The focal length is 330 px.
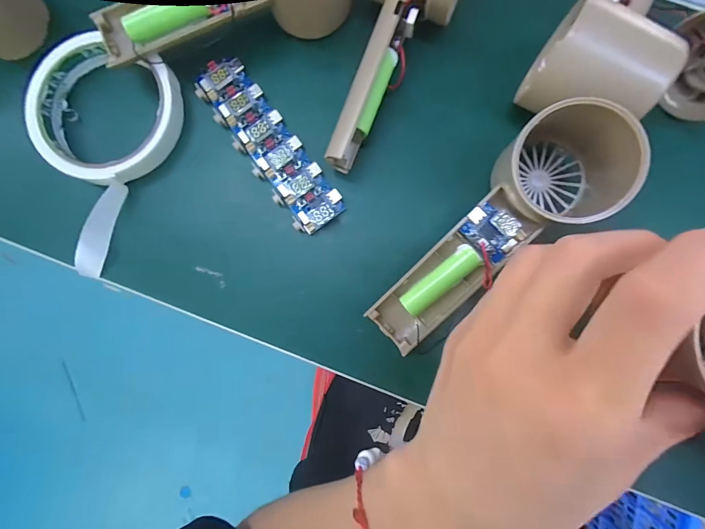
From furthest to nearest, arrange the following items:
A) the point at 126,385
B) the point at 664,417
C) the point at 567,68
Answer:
the point at 126,385, the point at 567,68, the point at 664,417

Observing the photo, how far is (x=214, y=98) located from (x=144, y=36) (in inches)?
1.90

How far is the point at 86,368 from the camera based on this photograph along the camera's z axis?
0.87 meters

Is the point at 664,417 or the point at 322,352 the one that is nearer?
the point at 664,417

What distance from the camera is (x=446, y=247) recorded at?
0.19 meters

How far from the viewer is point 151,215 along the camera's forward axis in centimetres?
23.5

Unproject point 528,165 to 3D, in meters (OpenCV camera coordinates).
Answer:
(0.109, -0.061, 0.206)

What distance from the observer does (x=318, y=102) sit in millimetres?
226

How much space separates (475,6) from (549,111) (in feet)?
0.39

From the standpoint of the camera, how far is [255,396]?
124.0cm

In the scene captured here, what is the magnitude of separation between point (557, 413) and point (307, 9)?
253 mm

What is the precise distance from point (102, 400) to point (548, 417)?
1.25 metres

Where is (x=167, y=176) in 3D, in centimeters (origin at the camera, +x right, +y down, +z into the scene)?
(-13.2, -6.2, 23.6)

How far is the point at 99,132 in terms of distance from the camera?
0.783 ft

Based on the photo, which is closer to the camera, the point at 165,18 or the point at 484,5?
the point at 165,18

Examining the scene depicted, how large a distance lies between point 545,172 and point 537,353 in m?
0.14

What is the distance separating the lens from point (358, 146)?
0.705 feet

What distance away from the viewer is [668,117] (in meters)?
0.21

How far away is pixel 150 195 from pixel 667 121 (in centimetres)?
34.2

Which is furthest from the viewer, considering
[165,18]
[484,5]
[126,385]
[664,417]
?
[126,385]

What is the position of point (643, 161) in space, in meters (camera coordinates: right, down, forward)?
(0.134, -0.047, 0.154)

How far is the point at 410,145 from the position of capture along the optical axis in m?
0.22
